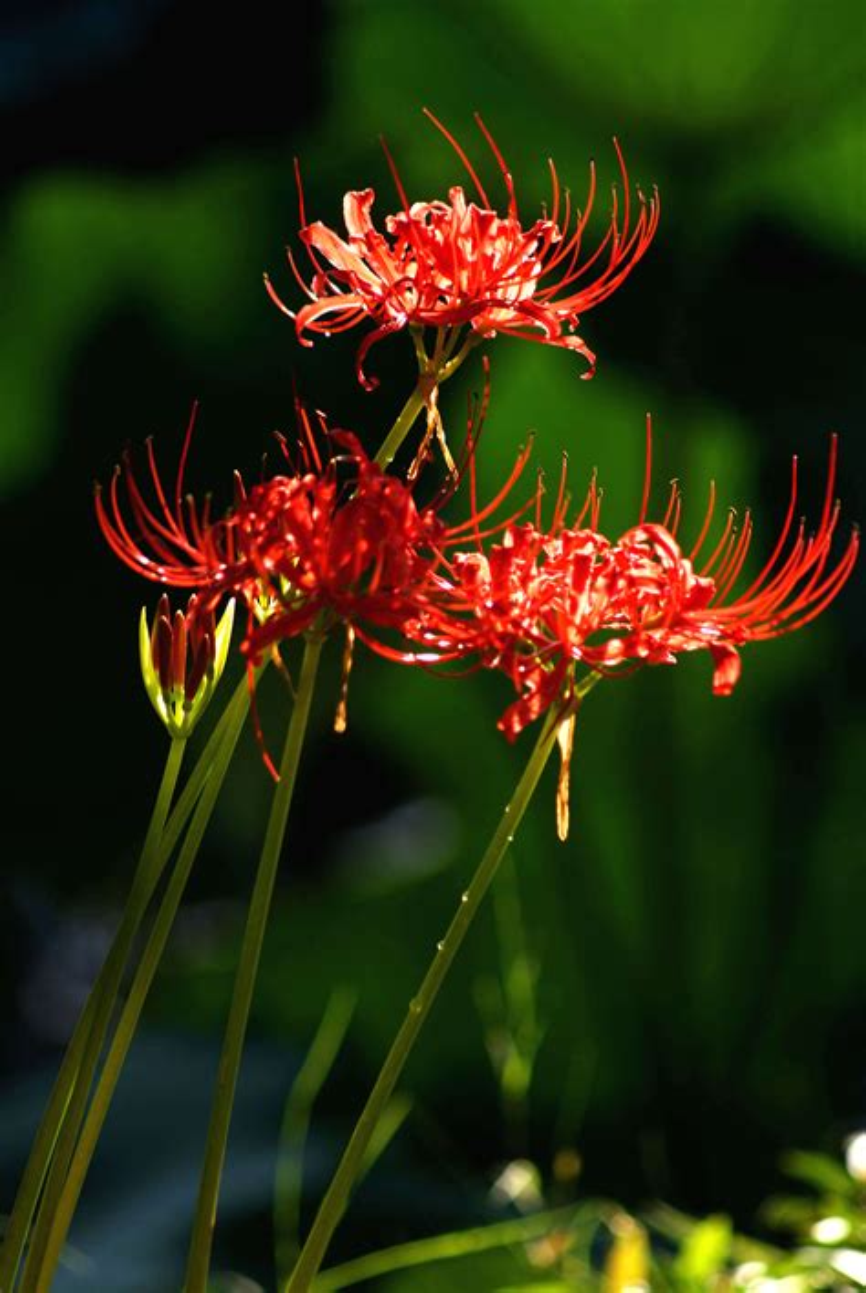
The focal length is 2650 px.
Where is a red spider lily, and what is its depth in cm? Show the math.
Pixel: (625, 598)
Edge pixels: (406, 630), (855, 557)
Size in pixels = sqrt((855 - 406)^2 + (630 - 557)^2) = 455 px
True size: about 15.5 cm
Depth = focal length * true size / size in pixels = 2650 * 15.5 / 455 = 90.3 cm
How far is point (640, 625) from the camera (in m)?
0.911
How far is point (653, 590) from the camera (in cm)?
90.4
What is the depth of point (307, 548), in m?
0.873
